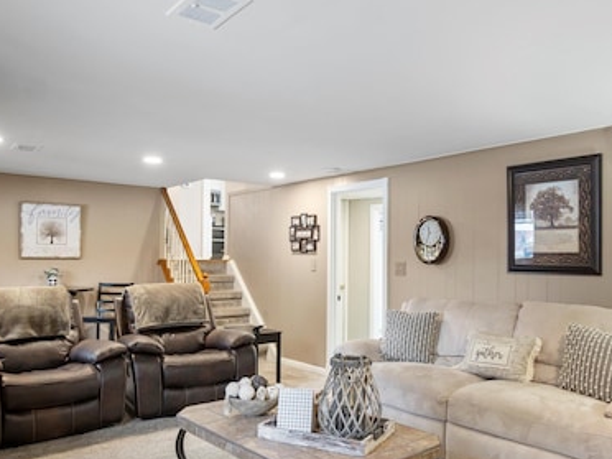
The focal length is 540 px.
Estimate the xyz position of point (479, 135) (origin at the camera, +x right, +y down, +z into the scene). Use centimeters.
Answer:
(133, -71, 402)

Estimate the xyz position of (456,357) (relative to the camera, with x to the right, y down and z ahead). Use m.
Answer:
(1.17, 1.00, 4.03)

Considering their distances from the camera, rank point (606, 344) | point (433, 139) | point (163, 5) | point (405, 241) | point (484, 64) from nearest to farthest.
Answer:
point (163, 5)
point (484, 64)
point (606, 344)
point (433, 139)
point (405, 241)

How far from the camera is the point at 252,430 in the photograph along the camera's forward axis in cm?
254

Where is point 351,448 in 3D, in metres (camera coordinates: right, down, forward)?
(0.19, 0.92, 2.19)

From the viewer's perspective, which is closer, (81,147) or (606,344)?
(606,344)

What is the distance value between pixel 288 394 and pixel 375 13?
1.66 metres

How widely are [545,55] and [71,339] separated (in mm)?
4006

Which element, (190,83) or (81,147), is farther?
(81,147)

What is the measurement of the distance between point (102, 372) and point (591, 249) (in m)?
3.72

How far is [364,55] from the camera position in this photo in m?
2.52

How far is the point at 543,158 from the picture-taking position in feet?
13.2

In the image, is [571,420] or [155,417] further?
[155,417]

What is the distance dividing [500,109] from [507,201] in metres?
1.14

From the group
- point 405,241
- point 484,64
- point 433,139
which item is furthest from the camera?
point 405,241

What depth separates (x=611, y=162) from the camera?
3.59m

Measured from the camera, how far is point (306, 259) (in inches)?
248

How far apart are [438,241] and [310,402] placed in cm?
271

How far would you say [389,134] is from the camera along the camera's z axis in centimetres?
406

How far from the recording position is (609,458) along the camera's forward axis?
2449mm

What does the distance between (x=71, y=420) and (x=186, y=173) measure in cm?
311

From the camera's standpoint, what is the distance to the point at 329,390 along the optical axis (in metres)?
2.33

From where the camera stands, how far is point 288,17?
7.07 ft
